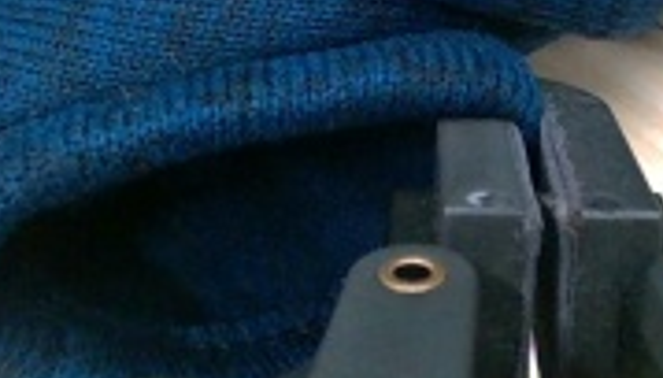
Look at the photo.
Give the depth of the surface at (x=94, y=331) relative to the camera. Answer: 10.9 cm
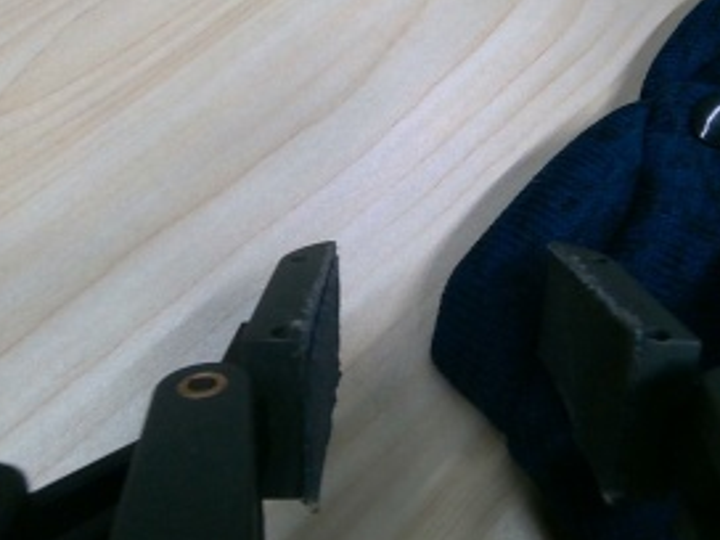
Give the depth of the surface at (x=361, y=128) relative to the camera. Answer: 14.0 cm
